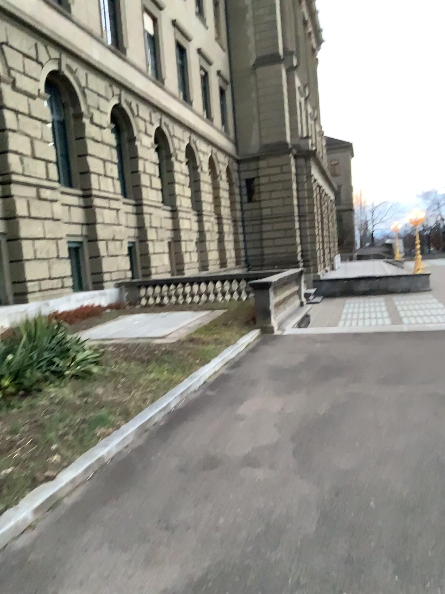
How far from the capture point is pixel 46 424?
175 inches

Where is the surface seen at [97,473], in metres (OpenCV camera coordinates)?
(-0.94, 1.38, 3.71)

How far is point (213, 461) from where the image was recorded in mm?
3783

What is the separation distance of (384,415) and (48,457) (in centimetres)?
296

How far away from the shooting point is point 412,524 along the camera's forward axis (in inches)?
109

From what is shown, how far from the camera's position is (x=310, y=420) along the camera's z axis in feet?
15.2

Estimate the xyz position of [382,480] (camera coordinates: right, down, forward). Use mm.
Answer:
(1075, 1266, 3287)

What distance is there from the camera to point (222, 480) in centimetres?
344

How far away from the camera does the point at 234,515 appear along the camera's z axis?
2959 millimetres

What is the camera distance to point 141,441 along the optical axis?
4367mm

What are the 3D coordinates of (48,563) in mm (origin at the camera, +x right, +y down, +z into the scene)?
(-910, 1438, 2592)

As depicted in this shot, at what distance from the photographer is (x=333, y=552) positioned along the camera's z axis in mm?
2545

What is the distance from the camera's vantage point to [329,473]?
11.3 ft

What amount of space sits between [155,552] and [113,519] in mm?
473
